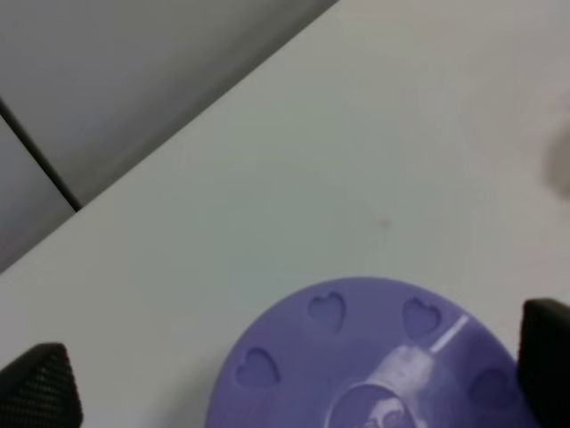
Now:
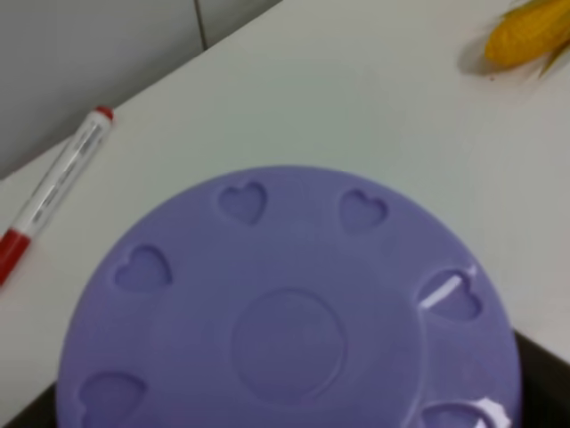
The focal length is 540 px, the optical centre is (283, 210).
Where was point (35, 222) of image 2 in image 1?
out of view
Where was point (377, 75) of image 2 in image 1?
[402, 174]
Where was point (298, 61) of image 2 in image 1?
[255, 172]
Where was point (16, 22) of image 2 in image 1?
out of view
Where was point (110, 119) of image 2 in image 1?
out of view
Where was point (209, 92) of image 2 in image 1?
[85, 258]
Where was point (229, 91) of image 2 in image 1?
[125, 249]
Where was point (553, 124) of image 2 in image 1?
out of view
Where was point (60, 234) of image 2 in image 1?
out of view
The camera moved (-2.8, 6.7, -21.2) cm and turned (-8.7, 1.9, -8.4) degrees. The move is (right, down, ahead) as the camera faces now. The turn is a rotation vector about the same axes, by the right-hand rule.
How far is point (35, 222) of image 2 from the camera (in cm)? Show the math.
Same point in image 1: out of view, so can't triangulate
Depth by eye ≈ 34.2 cm
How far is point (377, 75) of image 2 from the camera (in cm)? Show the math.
Same point in image 1: (402, 174)
Lens distortion: small
Corrected for the turn = (402, 174) rotated by (8.7, -1.9, 8.4) degrees = (396, 108)
Disparity in y = 108 − 75 = 33 px
Pixels from centre = 108 − 210 = -102 px
Depth = (focal length × move down − pixels from centre × move ahead) / disparity = (540 × 6.7 − (-102) × (-21.2)) / 33 = (3618 − 2162.4) / 33 = 1455.6 / 33 = 44.1 cm
